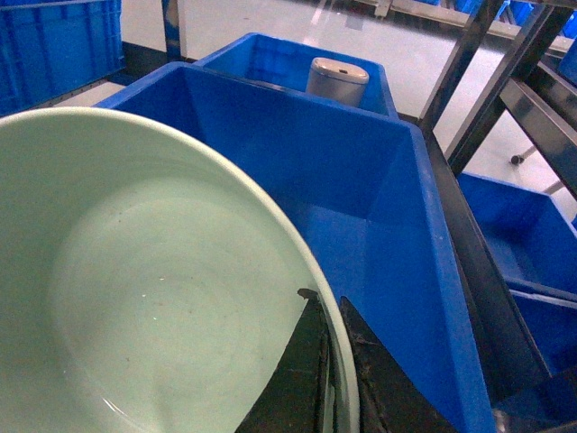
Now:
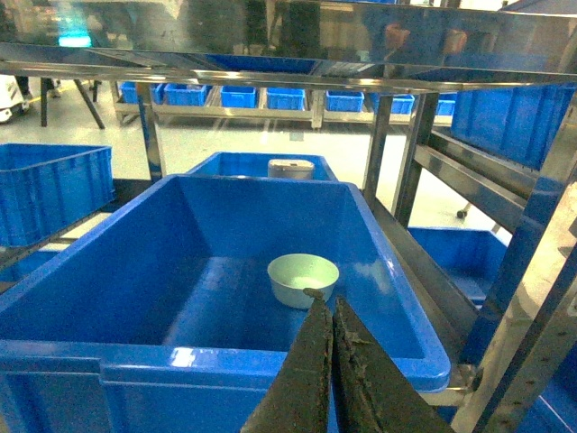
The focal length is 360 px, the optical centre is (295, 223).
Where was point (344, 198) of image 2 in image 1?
[401, 145]
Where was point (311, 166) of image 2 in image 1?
[365, 77]
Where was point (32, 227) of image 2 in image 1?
[7, 93]
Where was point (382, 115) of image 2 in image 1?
[478, 22]
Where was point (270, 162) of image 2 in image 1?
[315, 62]
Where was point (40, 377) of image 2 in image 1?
out of view
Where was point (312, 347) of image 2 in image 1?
on the gripper
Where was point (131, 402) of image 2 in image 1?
out of view
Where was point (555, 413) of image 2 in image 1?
out of view
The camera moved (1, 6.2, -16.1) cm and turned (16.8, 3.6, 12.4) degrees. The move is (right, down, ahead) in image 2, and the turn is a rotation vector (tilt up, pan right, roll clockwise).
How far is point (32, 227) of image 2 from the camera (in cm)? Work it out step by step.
Match in image 1: (7, 93)
Lens distortion: small
Without the rotation = (7, 93) rotated by (-16.8, -3.6, -12.4) degrees = (-31, 266)
Parallax in x = -31 - 32 = -63 px
Pixels from centre = -31 - 295 = -326 px
Depth = (focal length * move right - pixels from centre * move ahead) / parallax = (360 * 1 - (-326) * (-16.1)) / (-63) = (360 - 5248.6) / (-63) = -4888.6 / (-63) = 77.6 cm
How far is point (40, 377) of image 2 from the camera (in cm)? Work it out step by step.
Match in image 1: out of view, so can't triangulate
Estimated depth ~ 24.6 cm
